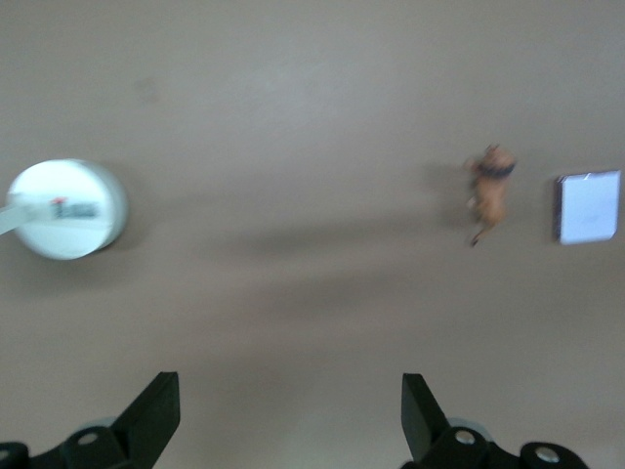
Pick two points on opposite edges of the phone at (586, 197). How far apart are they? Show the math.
Physical span ~ 9.3 cm
Edge pixels: (586, 173), (586, 242)
Apparent span = 242 - 173 = 69 px
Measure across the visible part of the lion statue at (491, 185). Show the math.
Physical span ~ 10.0 cm
Edge pixels: (489, 146), (494, 226)
Apparent span = sqrt((494 - 489)**2 + (226 - 146)**2) = 80 px
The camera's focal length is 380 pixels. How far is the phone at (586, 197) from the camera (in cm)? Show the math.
Distance from the camera = focal length * physical span / apparent span = 380 * 9.3 / 69 = 51.2 cm
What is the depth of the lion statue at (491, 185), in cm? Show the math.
Distance from the camera = focal length * physical span / apparent span = 380 * 10.0 / 80 = 47.5 cm
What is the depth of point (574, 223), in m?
0.49
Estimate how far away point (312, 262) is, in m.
0.50
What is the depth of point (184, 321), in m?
0.52
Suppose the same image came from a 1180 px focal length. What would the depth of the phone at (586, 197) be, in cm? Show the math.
Distance from the camera = focal length * physical span / apparent span = 1180 * 9.3 / 69 = 159.0 cm
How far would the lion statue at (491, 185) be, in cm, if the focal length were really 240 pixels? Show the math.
Distance from the camera = focal length * physical span / apparent span = 240 * 10.0 / 80 = 30.0 cm
